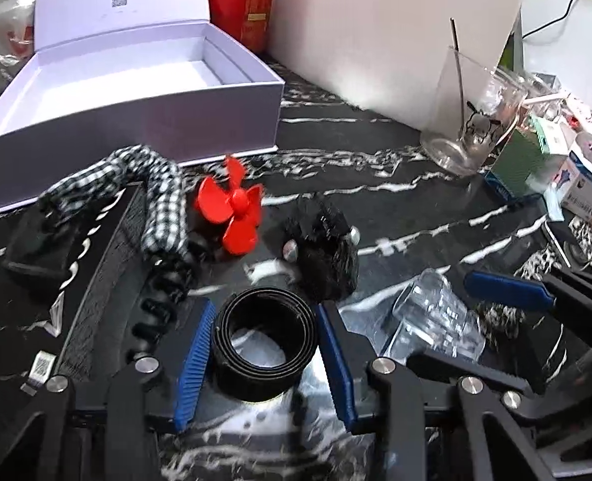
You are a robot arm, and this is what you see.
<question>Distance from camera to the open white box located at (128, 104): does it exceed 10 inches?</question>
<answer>nope</answer>
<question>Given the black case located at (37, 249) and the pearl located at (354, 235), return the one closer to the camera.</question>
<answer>the black case</answer>
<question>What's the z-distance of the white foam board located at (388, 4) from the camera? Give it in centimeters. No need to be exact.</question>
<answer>23 centimeters</answer>
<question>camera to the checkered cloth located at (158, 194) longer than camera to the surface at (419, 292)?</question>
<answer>nope</answer>
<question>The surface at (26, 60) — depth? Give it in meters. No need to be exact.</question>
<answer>0.22 meters</answer>
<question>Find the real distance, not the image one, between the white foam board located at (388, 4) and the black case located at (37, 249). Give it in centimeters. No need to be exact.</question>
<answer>35 centimeters</answer>
